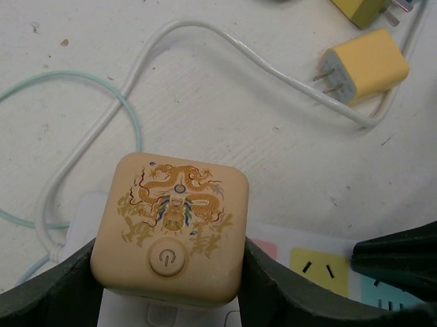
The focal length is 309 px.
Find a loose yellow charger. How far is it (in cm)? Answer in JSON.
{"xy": [365, 65], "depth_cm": 20.7}
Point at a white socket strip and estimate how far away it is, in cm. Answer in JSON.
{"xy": [129, 321], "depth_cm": 16.0}
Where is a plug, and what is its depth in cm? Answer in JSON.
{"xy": [173, 227], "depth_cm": 11.1}
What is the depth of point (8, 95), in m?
0.220
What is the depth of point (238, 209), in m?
0.115
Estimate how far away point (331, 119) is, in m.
0.228
